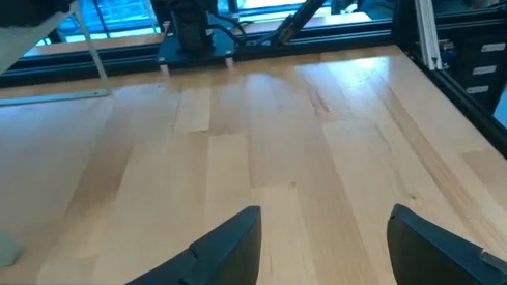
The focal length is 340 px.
Q1. Does the TCP fall short of the black basket at pixel x=4, y=0 after 10 centimeters along its heading?
A1. yes

Q2. How should the TCP move vertically in its camera image, up or down, to point straight at the black basket at pixel x=4, y=0? Reply in plain English.
A2. The gripper should go up.

Q3. How far do the fingertips need to slide left or right to match up with the black basket at pixel x=4, y=0? Reply in plain English.
A3. 30.2 centimeters to the left, approximately.

